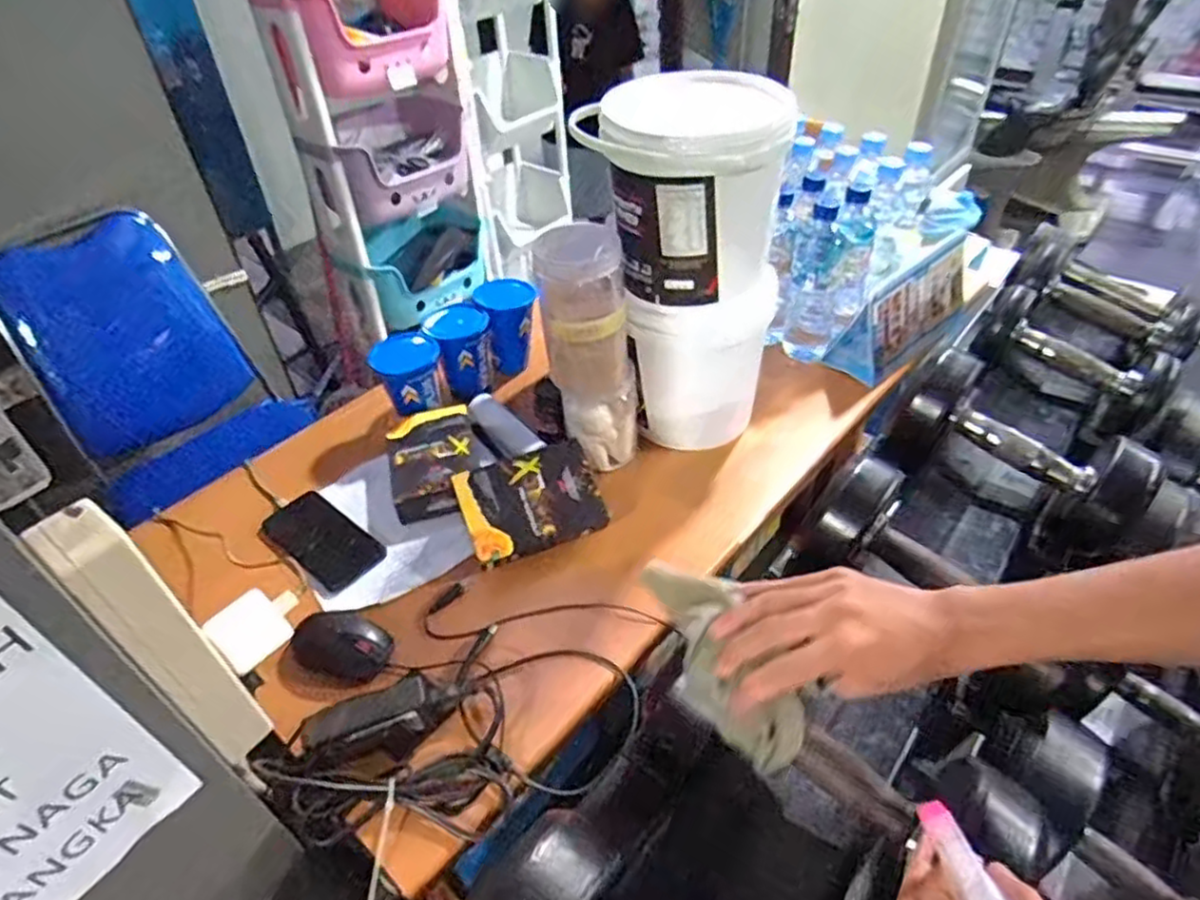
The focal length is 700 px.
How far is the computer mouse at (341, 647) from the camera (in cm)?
70.8
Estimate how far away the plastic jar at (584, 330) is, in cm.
79.7
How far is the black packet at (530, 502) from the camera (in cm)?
77.7
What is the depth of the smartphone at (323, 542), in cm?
82.5
